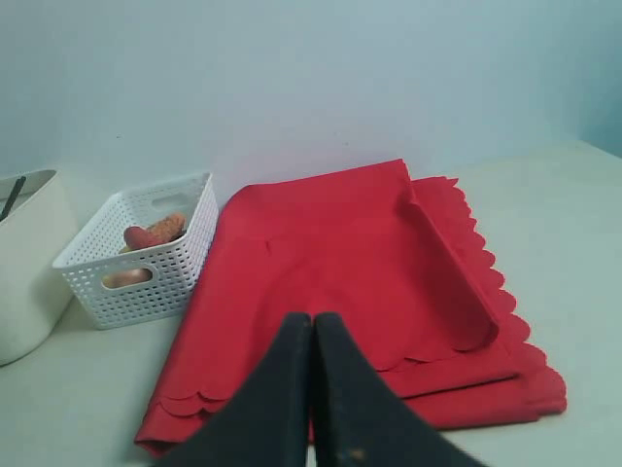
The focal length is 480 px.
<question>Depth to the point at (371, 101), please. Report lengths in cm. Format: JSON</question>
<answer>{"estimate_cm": 65.5}</answer>
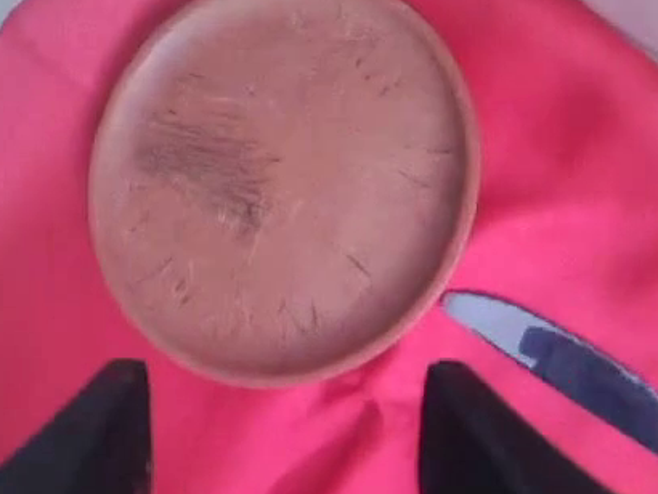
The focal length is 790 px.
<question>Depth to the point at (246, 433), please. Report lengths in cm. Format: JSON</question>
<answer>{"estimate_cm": 28.4}</answer>
